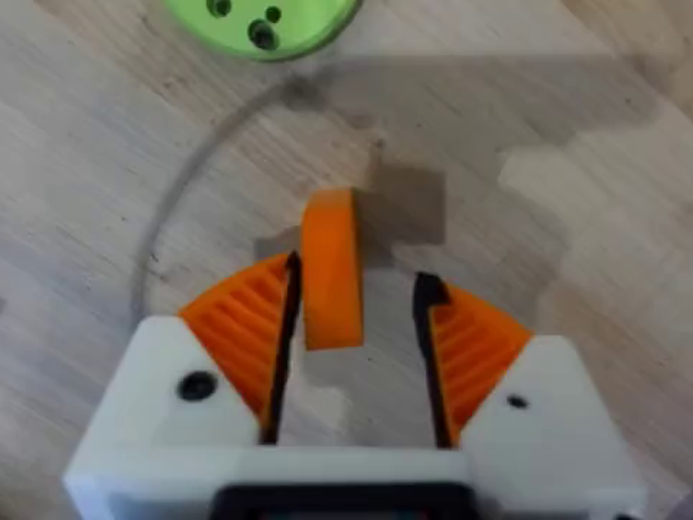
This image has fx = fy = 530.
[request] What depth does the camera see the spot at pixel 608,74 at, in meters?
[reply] Maybe 0.230 m.
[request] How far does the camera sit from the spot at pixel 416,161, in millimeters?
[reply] About 243 mm from the camera.
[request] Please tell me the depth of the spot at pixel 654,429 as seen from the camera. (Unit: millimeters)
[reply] About 282 mm from the camera.
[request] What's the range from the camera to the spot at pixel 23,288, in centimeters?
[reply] 26.6 cm.
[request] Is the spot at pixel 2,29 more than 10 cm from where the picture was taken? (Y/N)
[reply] Y
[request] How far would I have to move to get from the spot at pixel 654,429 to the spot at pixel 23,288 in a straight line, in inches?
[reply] They're about 13.2 in apart.
